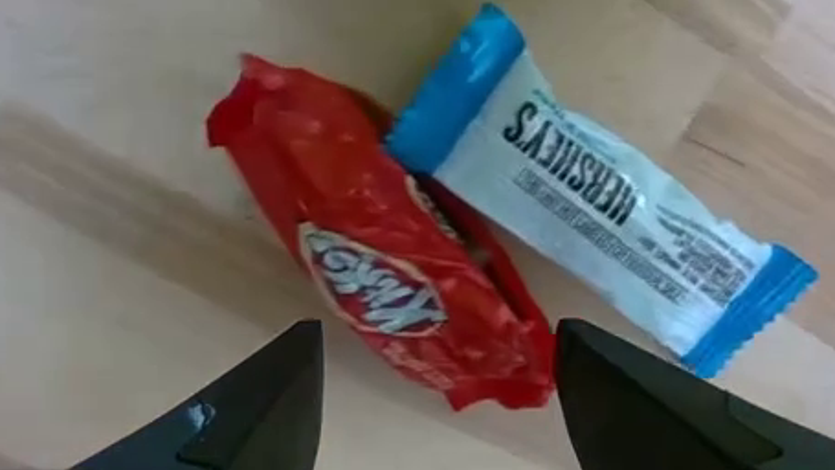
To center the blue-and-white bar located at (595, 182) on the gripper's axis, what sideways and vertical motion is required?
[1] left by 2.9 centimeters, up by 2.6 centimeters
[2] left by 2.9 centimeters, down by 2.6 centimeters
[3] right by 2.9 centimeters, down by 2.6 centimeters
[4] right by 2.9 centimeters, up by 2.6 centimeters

4

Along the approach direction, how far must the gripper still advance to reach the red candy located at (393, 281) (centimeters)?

0.9 centimeters

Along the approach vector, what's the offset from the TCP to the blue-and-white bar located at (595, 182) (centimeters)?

2.1 centimeters

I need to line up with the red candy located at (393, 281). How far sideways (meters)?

Left by 0.011 meters

